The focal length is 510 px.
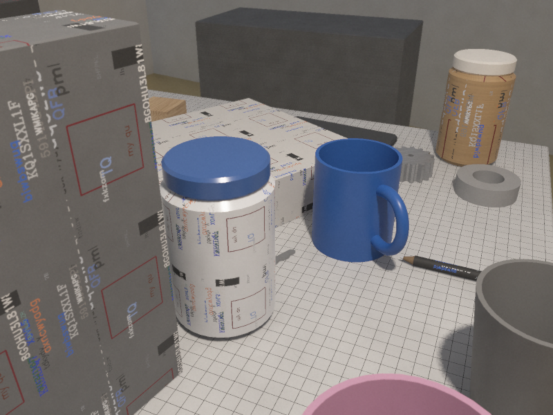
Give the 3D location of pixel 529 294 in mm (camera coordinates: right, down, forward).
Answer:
(153, 53, 311)

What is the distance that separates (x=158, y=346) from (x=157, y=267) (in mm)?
55

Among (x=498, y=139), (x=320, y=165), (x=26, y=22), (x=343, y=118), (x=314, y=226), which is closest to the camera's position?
(x=26, y=22)

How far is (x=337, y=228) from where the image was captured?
1.413 ft

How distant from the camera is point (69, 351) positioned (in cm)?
25.1

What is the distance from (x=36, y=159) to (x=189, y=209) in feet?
0.369

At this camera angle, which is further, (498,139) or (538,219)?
(498,139)

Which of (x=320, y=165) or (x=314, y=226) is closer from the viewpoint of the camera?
(x=320, y=165)

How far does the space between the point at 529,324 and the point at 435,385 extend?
150 millimetres

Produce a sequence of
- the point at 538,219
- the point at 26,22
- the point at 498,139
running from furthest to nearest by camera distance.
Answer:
the point at 498,139, the point at 538,219, the point at 26,22

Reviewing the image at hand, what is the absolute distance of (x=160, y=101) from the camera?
697mm

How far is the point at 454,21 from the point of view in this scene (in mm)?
2540

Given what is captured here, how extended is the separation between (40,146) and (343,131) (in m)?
0.521

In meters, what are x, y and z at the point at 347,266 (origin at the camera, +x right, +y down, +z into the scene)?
(0.060, 0.050, 0.437)

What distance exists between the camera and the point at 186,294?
1.133ft

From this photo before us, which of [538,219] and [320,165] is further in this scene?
[538,219]

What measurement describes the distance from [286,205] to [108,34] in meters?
0.291

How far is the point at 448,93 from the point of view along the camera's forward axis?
0.587 meters

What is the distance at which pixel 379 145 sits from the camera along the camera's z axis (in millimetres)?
455

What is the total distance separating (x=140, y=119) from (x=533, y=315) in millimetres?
257

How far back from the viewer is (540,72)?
2.424 metres

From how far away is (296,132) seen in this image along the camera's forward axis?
22.23 inches

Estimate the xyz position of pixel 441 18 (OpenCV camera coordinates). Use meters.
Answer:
(0.824, -0.945, 2.569)
